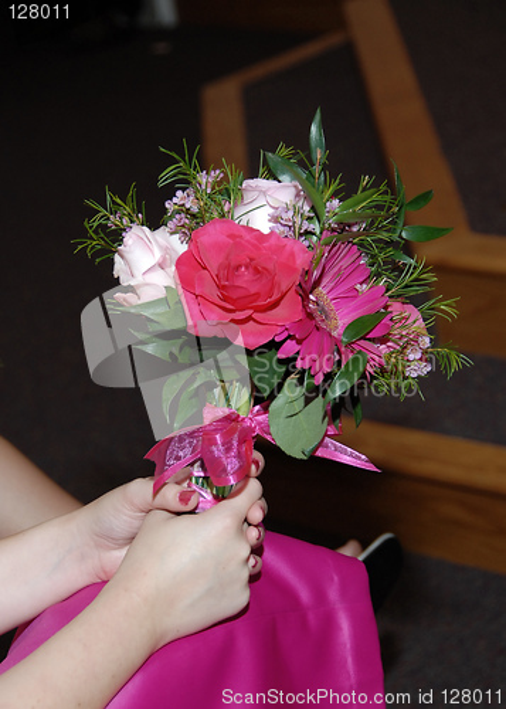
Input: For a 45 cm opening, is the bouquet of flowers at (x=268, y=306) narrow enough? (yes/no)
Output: yes
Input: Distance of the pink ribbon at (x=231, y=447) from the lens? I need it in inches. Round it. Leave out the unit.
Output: 34
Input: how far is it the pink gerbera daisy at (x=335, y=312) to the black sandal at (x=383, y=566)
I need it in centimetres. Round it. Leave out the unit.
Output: 45
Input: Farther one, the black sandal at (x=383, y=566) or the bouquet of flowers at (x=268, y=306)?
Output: black sandal
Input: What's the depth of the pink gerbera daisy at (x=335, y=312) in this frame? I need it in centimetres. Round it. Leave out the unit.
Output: 82
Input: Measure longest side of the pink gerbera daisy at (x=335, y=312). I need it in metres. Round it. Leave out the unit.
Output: 0.09
